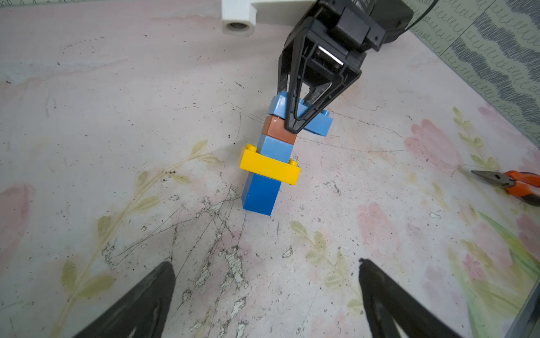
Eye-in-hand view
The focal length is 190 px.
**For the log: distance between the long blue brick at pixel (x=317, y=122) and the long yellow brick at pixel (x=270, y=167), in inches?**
2.6 inches

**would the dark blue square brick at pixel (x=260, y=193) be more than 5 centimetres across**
no

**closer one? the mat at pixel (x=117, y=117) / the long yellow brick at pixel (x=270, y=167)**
the long yellow brick

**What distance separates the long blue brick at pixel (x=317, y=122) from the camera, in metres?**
0.200 metres

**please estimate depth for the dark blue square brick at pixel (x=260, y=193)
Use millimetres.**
202 millimetres

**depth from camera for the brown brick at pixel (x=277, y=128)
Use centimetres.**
19.1 centimetres

